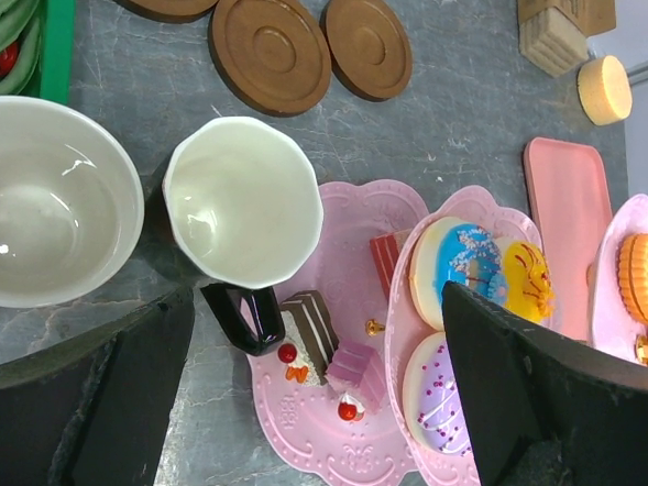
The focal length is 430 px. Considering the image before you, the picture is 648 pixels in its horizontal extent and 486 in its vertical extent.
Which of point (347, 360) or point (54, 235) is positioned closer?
point (54, 235)

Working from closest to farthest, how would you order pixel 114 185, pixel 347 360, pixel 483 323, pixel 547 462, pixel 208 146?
pixel 547 462 < pixel 483 323 < pixel 114 185 < pixel 208 146 < pixel 347 360

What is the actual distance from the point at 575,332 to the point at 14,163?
64.4cm

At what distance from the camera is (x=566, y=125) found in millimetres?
655

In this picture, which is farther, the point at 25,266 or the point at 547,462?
the point at 25,266

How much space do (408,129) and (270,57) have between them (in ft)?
0.544

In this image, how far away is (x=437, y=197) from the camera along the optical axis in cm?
45.8

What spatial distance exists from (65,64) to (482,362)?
232 millimetres

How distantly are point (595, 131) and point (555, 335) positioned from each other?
76.5cm

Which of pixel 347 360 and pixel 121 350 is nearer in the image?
pixel 121 350

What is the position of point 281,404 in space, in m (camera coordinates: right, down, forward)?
(-0.031, 0.118, 0.314)

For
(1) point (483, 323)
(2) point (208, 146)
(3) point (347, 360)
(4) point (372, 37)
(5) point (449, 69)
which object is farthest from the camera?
(5) point (449, 69)

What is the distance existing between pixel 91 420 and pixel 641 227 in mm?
256

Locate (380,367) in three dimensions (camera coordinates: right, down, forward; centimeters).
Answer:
(4.2, 9.3, 32.1)

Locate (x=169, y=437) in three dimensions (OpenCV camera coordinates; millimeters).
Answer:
(-100, 126, 278)

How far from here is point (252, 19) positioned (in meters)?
0.342

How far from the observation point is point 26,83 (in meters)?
0.240

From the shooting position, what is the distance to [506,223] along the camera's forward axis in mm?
316

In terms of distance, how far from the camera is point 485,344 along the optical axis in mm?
110

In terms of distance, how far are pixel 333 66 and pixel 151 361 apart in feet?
1.125

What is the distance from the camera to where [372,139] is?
0.414 m

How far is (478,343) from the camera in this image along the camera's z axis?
116mm

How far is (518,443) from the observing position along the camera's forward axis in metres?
0.092
